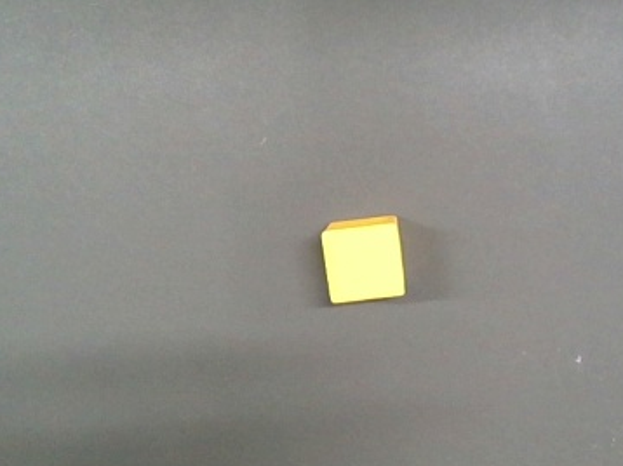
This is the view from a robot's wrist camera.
Q: What's the camera's distance to the yellow cube near (362, 259)?
A: 44.7 centimeters.
Q: Tell me if the spot at (183, 106) is nearer to the camera than 60 centimeters.
A: Yes.
Q: Need depth of the spot at (569, 416) from the camera.
A: 49.2 centimeters.
Q: Could you tell me how far apart the spot at (355, 369) and the yellow cube near (362, 259) really are?
A: 10.7 centimeters.
Q: Under 100 centimeters from the camera, the spot at (484, 179)?
A: Yes.
